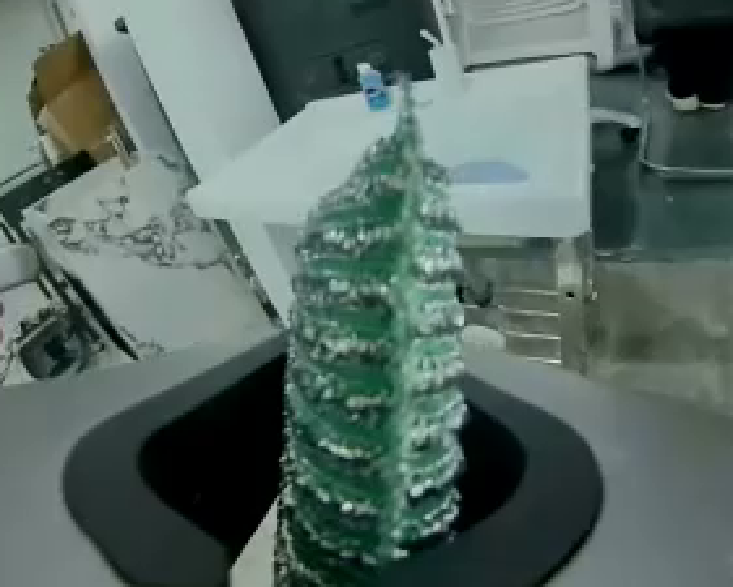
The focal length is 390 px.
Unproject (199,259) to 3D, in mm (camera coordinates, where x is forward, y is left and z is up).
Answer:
(1322, 576, 93)

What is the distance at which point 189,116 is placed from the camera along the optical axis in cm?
96.2

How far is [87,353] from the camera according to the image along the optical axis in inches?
72.19

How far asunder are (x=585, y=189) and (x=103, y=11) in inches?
74.26

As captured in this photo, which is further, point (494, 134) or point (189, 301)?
point (189, 301)

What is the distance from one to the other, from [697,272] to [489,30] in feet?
3.012

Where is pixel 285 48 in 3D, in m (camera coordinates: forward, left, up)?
(0.977, 0.240, 0.702)

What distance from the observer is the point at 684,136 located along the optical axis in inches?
42.90

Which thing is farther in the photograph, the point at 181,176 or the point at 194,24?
the point at 181,176

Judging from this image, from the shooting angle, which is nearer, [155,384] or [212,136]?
[155,384]

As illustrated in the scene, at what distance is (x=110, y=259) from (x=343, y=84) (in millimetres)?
882

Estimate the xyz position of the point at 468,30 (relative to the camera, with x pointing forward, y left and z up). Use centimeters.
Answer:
(100.2, -33.4, 78.0)

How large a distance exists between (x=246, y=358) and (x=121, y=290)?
126.6cm

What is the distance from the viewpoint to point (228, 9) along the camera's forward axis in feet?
2.854

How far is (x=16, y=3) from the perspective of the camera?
2216mm

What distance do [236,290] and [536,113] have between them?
124.7cm

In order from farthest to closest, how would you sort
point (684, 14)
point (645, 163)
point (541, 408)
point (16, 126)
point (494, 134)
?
point (16, 126) > point (645, 163) > point (684, 14) > point (494, 134) > point (541, 408)

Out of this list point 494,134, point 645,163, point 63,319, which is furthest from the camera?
point 63,319

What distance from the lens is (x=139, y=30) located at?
0.807m

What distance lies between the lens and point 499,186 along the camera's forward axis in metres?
0.424

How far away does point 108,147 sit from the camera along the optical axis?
63.37 inches

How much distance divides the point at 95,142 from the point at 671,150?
2.434 m

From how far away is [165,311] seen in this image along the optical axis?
4.150ft
